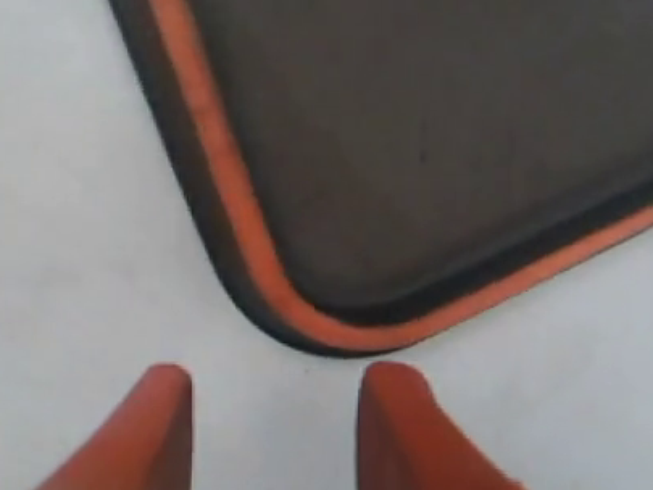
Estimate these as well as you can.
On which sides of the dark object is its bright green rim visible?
The rim is orange, not green.
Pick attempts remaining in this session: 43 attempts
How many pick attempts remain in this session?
There are 43 attempts remaining in this session.
The spot at x=305, y=261: less than 100 millimetres from camera? Return a boolean.
False
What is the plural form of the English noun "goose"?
Geese
What's the depth to the spot at x=323, y=195, in mm? Roughly is fine. Don't use digits.
One hundred eighty millimetres
How far does the point at x=468, y=100 lie from the point of view of this shot, in mm? Roughly is fine. Don't use digits.
One hundred eighty-six millimetres
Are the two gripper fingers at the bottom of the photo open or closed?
The gripper fingers are open, with a gap between them.
distance from camera to the spot at x=423, y=353, in mm? Roughly is fine. Don't use digits.
Two hundred ten millimetres
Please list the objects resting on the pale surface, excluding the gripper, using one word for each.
Tray
